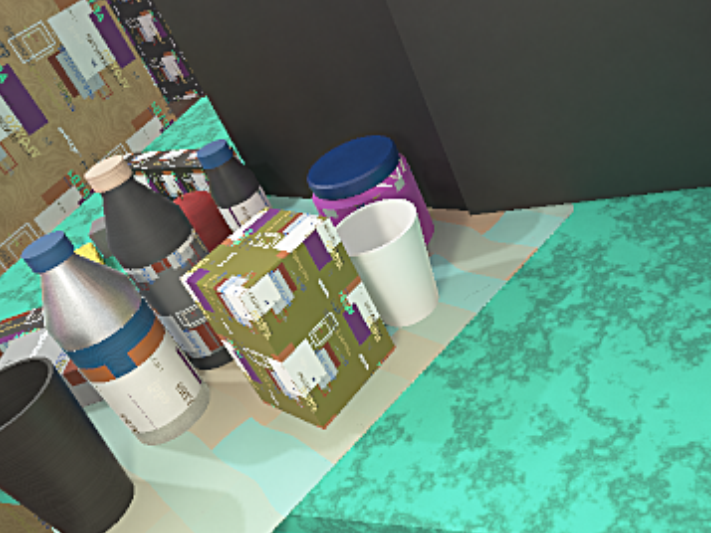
Input: What distance separates the box at (x=291, y=313) from the camera? Report lengths in centimetres. No need to be exact.
Output: Around 48 cm
Input: What distance separates the bottle at (x=158, y=257) from the camera? Report lengths in centimetres. No need to be exact.
Output: Around 57 cm
Input: What distance separates the cup at (x=395, y=263) from the camera? Report lengths in centimetres. No need to be exact.
Output: Around 53 cm
Input: What distance separates the surface at (x=259, y=313) from the camera? Report lengths in centimetres. No need to be exact.
Output: Around 46 cm
Input: What distance separates the surface at (x=586, y=140) from the camera? Report lengths in centimetres. No need to be exact.
Output: Around 56 cm
Input: What distance separates the surface at (x=34, y=315) from the camera? Report lengths in centimetres. No need to be exact.
Output: Around 76 cm
